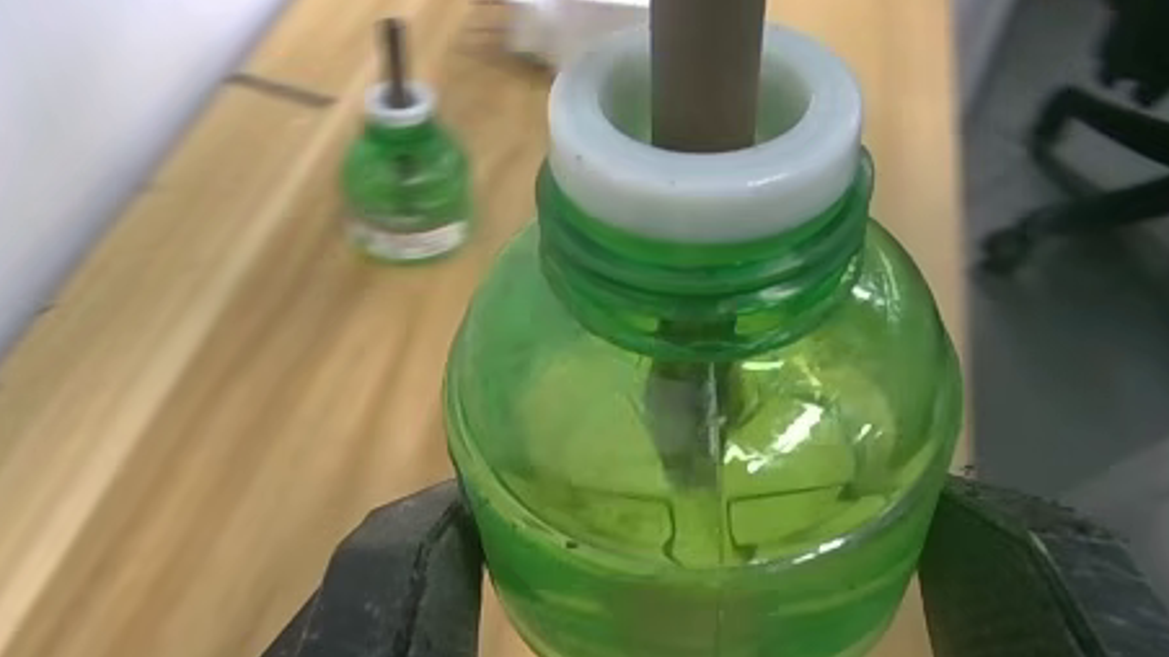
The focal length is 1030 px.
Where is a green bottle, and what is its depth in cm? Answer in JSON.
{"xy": [707, 391], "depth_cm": 7.6}
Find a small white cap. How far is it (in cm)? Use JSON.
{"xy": [764, 190], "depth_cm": 6.6}
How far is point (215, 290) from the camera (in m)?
0.33
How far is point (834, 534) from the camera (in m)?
0.08
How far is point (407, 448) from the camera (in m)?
0.29
